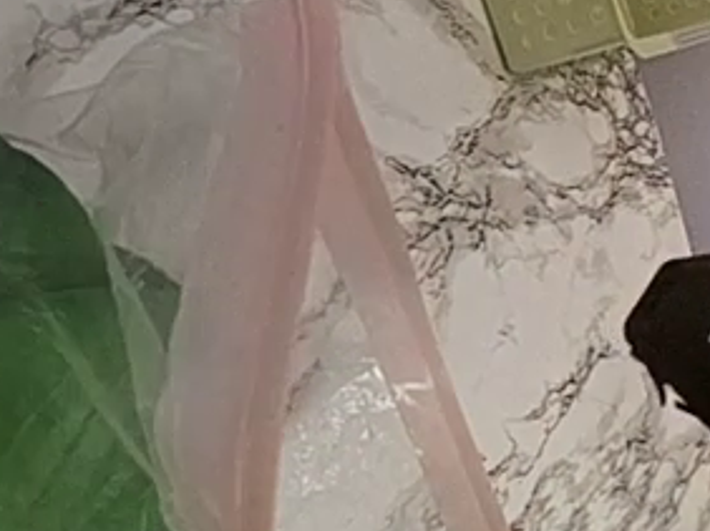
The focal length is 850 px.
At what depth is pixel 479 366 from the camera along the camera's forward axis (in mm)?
425

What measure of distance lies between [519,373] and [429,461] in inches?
3.31

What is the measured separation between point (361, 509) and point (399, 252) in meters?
0.118

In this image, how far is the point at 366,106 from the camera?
1.281 ft

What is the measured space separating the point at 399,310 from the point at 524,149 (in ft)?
0.474

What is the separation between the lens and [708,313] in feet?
0.419

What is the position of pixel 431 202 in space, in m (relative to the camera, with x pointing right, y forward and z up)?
(0.038, 0.415, 0.031)

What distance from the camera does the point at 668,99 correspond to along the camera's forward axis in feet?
2.075

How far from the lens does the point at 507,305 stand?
44.6cm

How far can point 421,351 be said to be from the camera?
1.298 ft

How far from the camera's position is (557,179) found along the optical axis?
0.497m

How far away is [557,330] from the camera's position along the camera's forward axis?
1.564ft

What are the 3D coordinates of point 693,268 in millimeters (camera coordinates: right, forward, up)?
(52, 123, -1)

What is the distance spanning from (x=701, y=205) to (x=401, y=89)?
0.349 m
